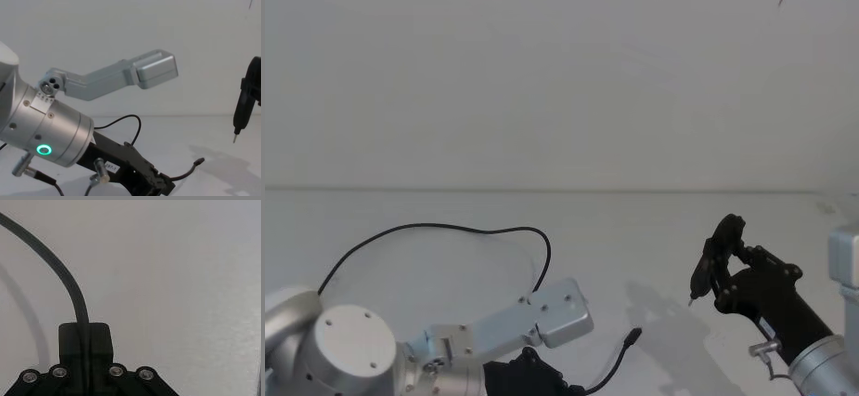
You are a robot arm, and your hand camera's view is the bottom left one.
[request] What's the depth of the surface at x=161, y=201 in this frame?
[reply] It's roughly 22.8 centimeters from the lens.
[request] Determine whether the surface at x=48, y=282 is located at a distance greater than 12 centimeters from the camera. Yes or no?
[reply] yes
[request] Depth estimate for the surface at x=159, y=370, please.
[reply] I'd say 19.6 centimeters.
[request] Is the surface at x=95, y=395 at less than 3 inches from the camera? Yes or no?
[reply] no
